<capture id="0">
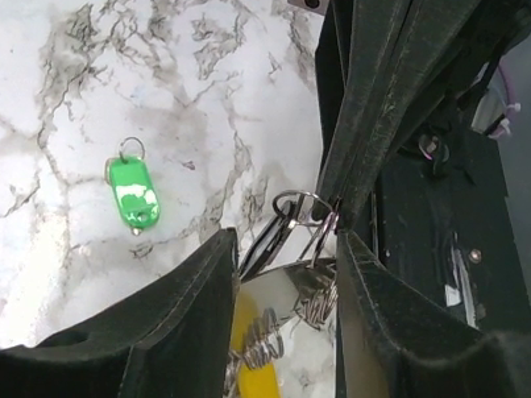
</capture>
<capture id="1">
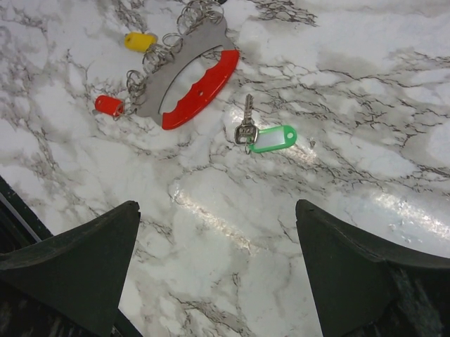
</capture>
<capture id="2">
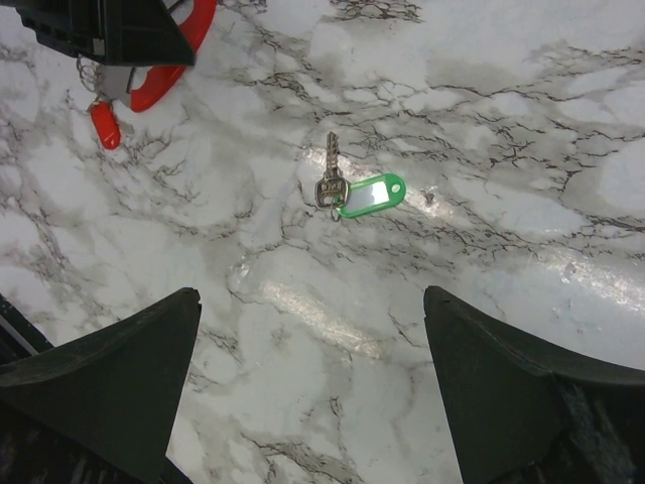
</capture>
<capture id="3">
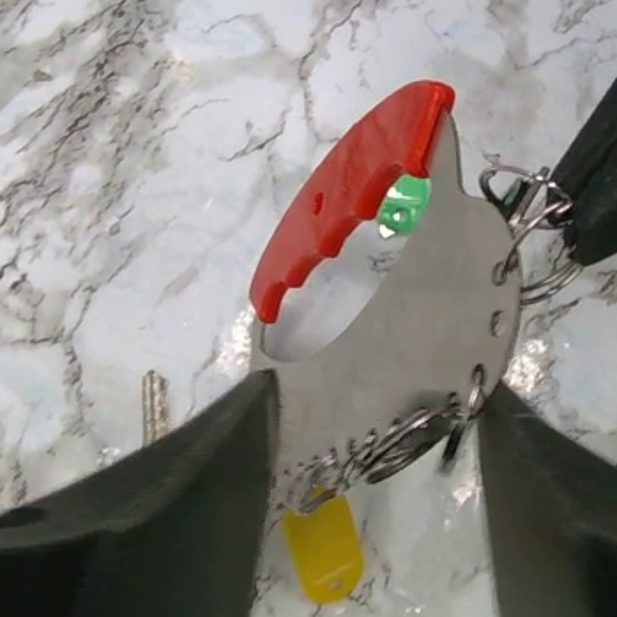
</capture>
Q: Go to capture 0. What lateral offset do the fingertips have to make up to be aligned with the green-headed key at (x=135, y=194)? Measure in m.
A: 0.096 to the left
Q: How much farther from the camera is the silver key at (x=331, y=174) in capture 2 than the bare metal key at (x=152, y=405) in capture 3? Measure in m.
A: 0.036
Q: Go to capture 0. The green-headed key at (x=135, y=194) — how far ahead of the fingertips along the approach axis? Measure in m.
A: 0.107
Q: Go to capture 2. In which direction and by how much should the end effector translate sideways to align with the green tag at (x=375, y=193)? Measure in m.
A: 0.040 to the right
